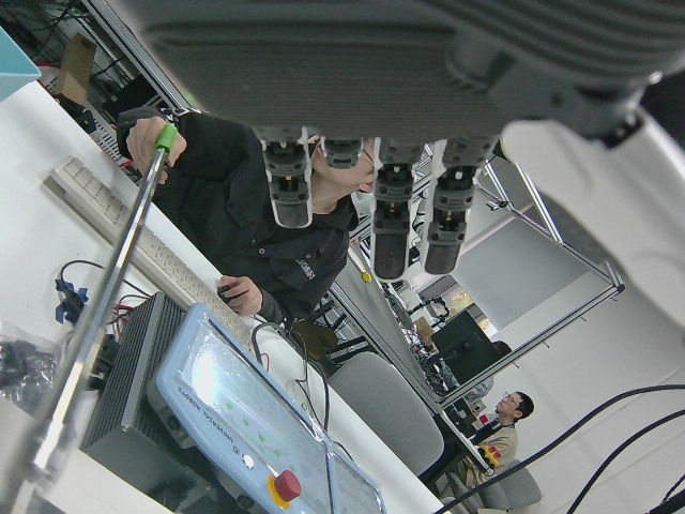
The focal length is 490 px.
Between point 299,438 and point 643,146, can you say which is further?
point 299,438

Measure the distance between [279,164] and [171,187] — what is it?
3.187 ft

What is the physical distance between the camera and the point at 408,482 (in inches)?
52.43

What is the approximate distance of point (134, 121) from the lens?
0.881 metres

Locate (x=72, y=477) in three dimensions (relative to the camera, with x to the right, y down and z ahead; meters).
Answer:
(-0.184, 0.151, 0.335)

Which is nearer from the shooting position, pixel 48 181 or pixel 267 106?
pixel 267 106

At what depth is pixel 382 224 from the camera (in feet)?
0.731

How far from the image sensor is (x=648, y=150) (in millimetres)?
74

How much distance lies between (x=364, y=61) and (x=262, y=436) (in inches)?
21.78

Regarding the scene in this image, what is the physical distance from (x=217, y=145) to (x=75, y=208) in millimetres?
374

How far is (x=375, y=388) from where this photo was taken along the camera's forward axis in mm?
1355

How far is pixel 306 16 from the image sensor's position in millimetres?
73

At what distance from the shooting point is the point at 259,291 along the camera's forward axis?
1074 mm

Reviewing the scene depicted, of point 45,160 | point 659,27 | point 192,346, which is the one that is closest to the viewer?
point 659,27

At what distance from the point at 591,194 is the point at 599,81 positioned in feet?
0.076

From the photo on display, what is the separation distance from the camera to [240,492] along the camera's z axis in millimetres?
486

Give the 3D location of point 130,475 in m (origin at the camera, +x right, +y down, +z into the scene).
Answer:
(-0.202, 0.209, 0.466)

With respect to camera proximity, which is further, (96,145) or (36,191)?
(96,145)

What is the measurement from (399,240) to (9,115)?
2.588ft

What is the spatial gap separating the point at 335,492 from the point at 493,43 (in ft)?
2.169

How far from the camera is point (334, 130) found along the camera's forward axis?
0.097 m

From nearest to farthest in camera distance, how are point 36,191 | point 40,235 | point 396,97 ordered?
point 396,97 < point 40,235 < point 36,191

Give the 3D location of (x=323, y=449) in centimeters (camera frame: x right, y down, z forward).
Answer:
(-2.9, 27.4, 69.8)
